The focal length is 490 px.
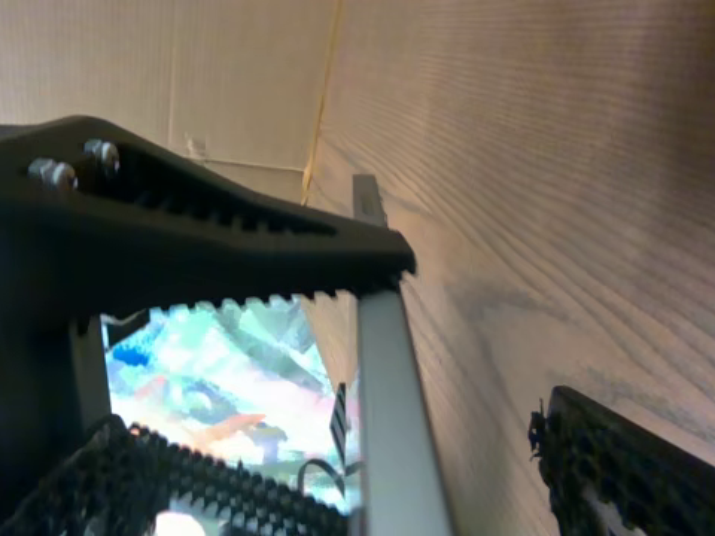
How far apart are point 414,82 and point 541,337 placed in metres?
0.26

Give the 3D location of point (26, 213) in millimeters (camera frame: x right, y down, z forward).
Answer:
(-44, -7, 60)

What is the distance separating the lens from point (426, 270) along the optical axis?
0.38m

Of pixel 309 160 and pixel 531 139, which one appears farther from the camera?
pixel 309 160

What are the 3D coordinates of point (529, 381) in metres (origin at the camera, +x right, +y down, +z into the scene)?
(0.090, 0.060, 0.261)

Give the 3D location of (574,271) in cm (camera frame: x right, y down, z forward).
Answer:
(10.2, 0.2, 23.7)

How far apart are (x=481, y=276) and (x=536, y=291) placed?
51mm

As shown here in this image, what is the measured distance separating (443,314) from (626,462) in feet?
0.91

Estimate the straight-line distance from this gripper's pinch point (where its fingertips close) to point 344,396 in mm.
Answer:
414

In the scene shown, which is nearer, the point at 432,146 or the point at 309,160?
the point at 432,146

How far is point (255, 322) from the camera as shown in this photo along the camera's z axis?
2.825 ft

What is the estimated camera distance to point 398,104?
0.45m

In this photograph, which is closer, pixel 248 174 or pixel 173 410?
pixel 248 174

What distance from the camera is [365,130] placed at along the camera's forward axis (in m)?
0.53

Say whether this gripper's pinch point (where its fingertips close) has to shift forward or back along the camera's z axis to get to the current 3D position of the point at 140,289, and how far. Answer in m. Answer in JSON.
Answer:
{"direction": "back", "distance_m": 0.025}

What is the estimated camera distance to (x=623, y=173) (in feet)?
0.70

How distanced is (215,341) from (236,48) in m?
0.49

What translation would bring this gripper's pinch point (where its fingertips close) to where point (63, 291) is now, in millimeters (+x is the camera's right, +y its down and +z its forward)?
(-34, -31, -30)

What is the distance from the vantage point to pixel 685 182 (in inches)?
7.42

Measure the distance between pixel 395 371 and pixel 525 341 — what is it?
21.7cm

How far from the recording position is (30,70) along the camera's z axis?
61.8 centimetres

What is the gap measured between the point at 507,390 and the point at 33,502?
254mm

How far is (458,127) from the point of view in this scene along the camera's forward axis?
13.73 inches

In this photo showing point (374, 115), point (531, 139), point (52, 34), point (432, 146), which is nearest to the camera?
point (531, 139)

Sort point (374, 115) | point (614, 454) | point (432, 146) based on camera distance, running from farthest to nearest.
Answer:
point (374, 115) → point (432, 146) → point (614, 454)

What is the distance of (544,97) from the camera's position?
10.42 inches

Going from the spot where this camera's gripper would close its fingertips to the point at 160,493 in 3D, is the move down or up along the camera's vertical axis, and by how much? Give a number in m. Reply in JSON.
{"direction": "down", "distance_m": 0.029}
